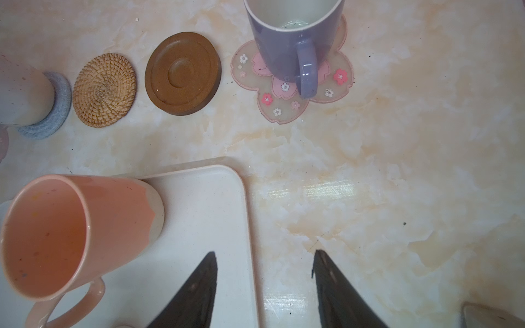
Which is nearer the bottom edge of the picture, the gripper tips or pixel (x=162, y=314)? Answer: Pixel (x=162, y=314).
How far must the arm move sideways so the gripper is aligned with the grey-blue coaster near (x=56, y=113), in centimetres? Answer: 32.1 centimetres left.
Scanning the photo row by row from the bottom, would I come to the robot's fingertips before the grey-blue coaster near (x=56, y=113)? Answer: Yes.
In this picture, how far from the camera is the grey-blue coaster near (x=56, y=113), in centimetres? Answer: Approximately 28.2 centimetres.
